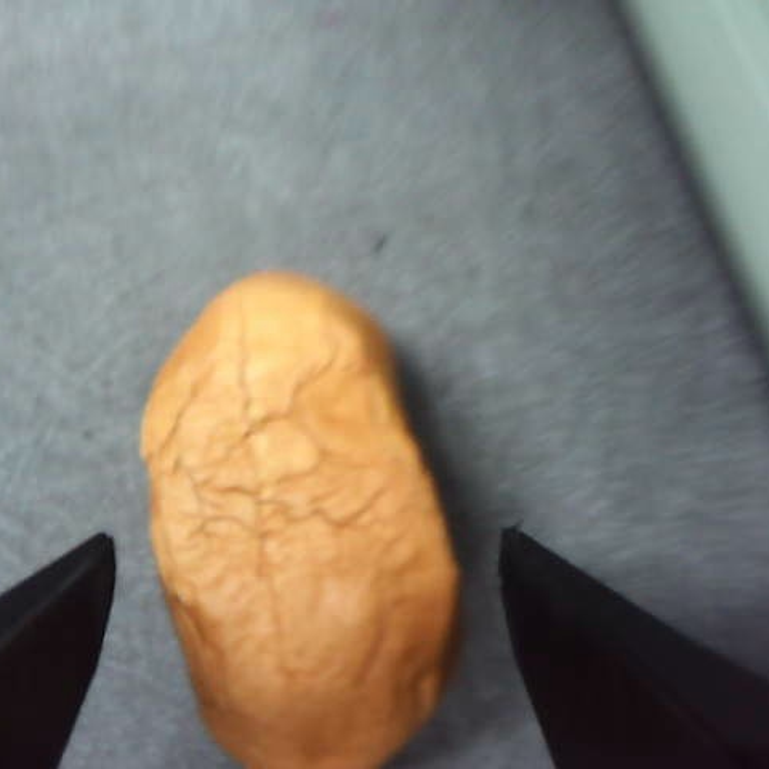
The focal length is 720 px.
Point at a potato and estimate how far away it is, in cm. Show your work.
Position in the image: (293, 531)
Edges: (158, 570), (434, 485)
Size in the image = √((434 - 158)² + (570 - 485)²) = 289 px
Real size ≈ 4.9 cm
Distance from the camera = focal length · real size / size in the image = 720 · 4.9 / 289 = 12.2 cm
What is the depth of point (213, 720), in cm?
11.7
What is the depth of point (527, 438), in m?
0.163
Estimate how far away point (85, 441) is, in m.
0.168
